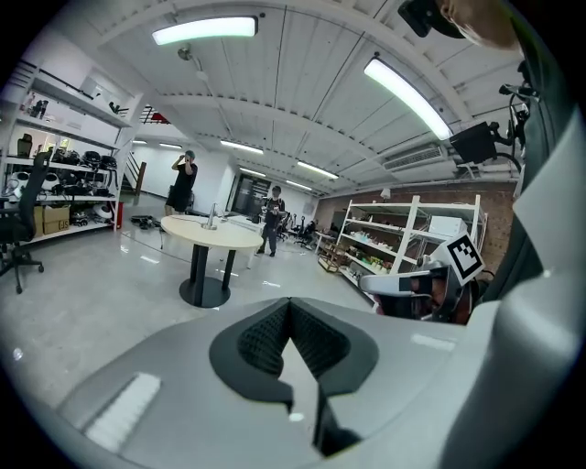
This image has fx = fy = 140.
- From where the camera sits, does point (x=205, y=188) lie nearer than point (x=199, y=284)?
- no
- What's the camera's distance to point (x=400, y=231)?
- approximately 2.03 meters
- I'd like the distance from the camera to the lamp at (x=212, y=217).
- approximately 1.21 meters
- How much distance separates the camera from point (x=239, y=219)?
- approximately 2.41 meters
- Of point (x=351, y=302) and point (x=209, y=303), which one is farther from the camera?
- point (x=351, y=302)
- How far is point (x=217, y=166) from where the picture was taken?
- approximately 4.93 meters
